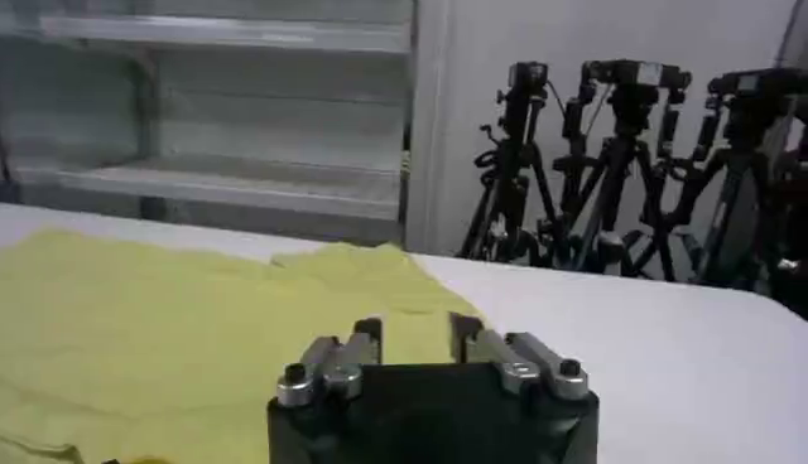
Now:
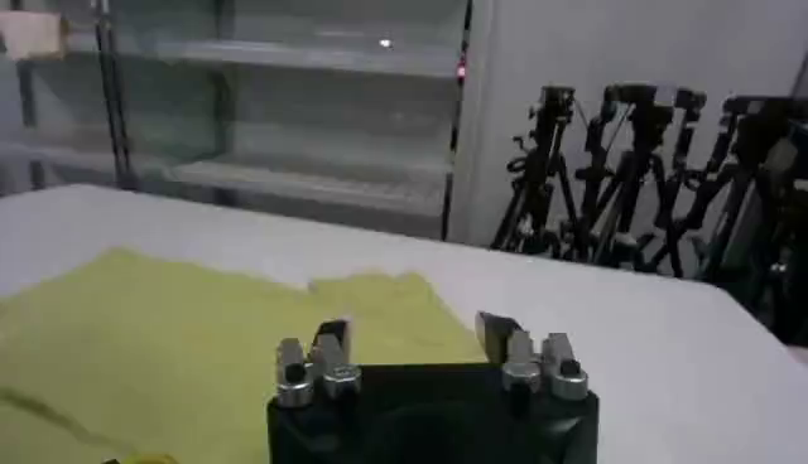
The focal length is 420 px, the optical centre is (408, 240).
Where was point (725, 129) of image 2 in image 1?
[712, 111]
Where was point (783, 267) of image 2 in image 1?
[794, 264]
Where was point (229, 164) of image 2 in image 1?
[151, 169]
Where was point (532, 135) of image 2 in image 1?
[501, 123]
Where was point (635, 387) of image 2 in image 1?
out of view
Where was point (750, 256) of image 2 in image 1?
[754, 252]
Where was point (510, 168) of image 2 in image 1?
[478, 163]
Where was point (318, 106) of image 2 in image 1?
[257, 100]
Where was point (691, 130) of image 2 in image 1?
[675, 113]
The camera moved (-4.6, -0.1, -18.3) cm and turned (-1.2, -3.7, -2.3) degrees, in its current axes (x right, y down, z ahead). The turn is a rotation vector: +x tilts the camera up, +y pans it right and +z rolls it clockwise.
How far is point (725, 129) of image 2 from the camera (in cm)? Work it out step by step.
Same point in image 1: (712, 111)
Lens distortion: small
Corrected for the turn = (712, 111) rotated by (1.2, 3.7, 2.3) degrees = (763, 108)
Parallax in x = 763 - 725 = 38 px
Pixels from centre = 763 - 408 = 355 px
Depth = (focal length * move right - pixels from centre * move ahead) / parallax = (420 * (-4.6) - 355 * (-18.3)) / 38 = (-1932 - (-6496.5)) / 38 = 4564.5 / 38 = 120.1 cm
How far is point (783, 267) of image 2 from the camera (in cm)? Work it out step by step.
Same point in image 1: (794, 264)
Lens distortion: small
Corrected for the turn = (794, 264) rotated by (1.2, 3.7, 2.3) degrees = (845, 273)
Parallax in x = 845 - 783 = 62 px
Pixels from centre = 845 - 408 = 437 px
Depth = (focal length * move right - pixels from centre * move ahead) / parallax = (420 * (-4.6) - 437 * (-18.3)) / 62 = (-1932 - (-7997.1)) / 62 = 6065.1 / 62 = 97.8 cm
